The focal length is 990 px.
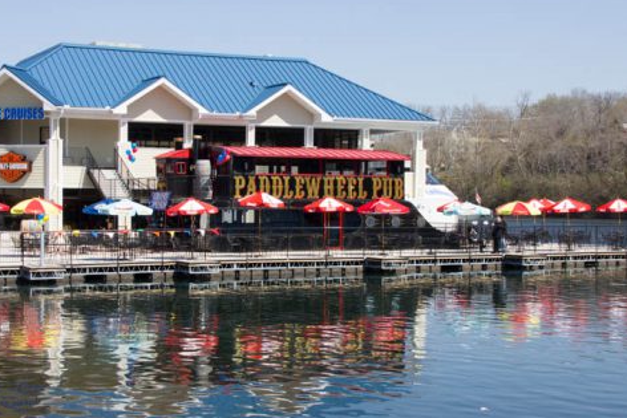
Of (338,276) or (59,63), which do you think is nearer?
(338,276)

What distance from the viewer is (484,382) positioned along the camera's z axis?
23.6 meters

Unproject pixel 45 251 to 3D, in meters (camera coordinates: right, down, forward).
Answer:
(-12.48, 1.98, 45.98)

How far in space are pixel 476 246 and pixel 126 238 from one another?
2026 cm

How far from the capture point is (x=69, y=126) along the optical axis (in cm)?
5913

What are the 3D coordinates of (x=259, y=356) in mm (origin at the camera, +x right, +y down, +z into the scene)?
(-1476, 4048, 27120)

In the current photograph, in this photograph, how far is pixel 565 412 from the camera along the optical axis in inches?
817

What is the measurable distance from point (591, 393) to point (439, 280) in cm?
2657

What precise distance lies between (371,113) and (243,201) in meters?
18.3

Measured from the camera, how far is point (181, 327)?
107 ft

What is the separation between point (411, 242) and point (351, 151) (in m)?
7.71

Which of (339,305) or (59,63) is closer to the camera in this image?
(339,305)

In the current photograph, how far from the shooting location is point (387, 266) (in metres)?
48.9

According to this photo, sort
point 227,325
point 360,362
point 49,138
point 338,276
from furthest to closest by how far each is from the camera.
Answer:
point 49,138 > point 338,276 > point 227,325 > point 360,362

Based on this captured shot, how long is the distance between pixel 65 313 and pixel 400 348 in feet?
42.5

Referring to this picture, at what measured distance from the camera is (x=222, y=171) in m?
53.8

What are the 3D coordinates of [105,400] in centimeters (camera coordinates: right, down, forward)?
(-452, 416, 2140)

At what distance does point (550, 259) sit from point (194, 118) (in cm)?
2272

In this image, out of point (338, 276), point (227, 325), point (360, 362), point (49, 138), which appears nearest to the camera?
point (360, 362)

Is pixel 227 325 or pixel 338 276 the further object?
pixel 338 276

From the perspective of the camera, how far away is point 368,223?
55.5 meters

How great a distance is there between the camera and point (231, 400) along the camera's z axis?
848 inches

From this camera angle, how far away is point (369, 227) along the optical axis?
178ft
